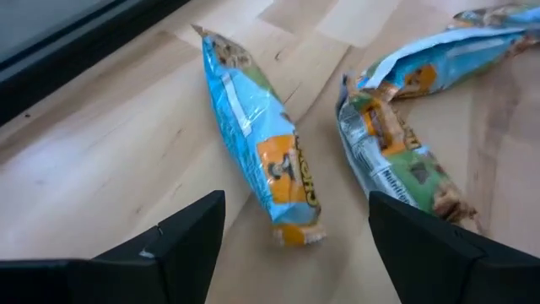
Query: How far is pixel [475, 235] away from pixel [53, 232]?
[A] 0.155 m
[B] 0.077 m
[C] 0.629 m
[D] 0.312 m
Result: [A]
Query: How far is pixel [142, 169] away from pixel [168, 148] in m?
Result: 0.017 m
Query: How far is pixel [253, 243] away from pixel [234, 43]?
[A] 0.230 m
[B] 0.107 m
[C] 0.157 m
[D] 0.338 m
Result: [B]
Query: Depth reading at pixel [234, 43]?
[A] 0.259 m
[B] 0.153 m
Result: [B]
